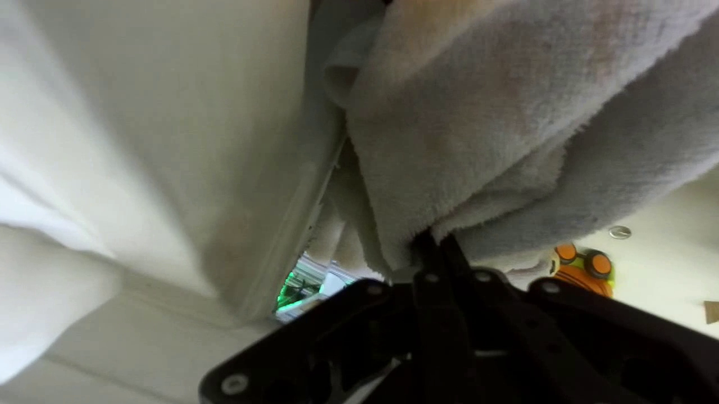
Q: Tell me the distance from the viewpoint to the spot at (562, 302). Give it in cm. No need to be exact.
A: 11
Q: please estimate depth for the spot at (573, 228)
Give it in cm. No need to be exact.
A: 14
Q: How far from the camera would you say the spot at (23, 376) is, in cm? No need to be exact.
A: 12
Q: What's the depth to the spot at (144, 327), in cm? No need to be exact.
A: 14
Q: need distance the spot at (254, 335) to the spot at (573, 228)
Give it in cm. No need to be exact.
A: 12
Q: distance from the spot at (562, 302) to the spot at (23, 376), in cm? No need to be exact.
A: 16
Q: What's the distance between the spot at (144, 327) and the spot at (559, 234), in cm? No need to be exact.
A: 15
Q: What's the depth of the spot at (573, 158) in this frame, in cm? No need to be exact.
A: 13
